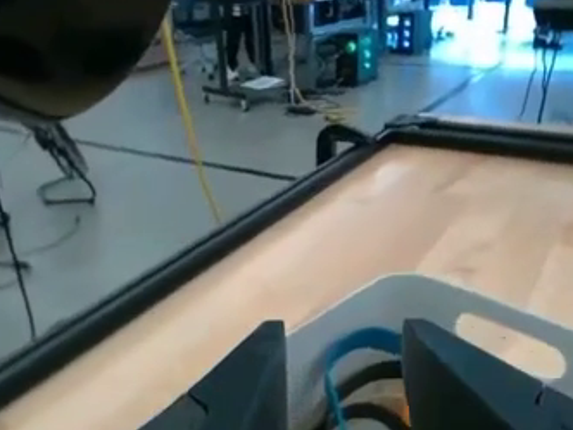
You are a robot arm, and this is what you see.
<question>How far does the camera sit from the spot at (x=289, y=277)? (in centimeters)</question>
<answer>Around 46.5 cm.</answer>
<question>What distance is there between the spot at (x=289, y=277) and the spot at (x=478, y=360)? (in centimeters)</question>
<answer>Around 38.4 cm.</answer>
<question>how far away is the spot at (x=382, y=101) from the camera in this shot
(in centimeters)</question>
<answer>Around 451.4 cm.</answer>
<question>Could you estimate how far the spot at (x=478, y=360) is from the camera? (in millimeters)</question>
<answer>Around 83 mm.</answer>
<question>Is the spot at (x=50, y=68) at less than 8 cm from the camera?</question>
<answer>No.</answer>
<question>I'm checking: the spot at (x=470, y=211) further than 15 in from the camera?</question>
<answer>Yes.</answer>
